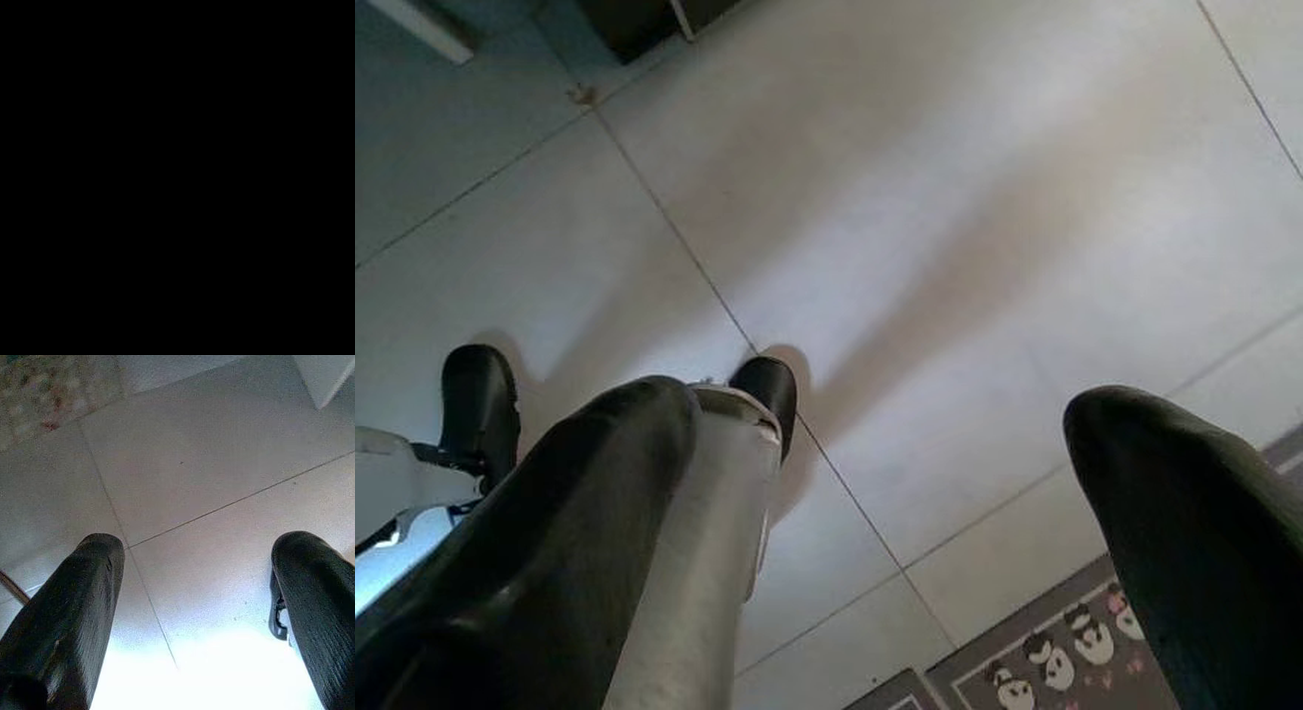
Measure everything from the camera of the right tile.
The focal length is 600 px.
the spot at (733, 281) depth estimate (cm): 60.0
the printed rug seen at (1052, 664) z-depth (cm): 62.0
measured depth of the spot at (1030, 352) (cm): 61.6
depth reading for the spot at (731, 189) (cm): 59.2
the spot at (1032, 70) distance from lens (cm): 58.8
the spot at (1099, 656) depth (from camera) (cm): 61.5
